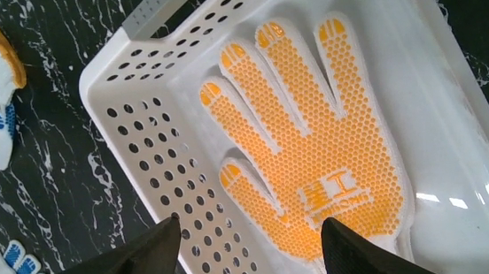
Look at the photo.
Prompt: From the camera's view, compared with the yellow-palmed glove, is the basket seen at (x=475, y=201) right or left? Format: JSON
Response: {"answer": "right"}

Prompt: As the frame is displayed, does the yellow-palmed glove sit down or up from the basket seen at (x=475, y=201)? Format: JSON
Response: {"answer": "up"}

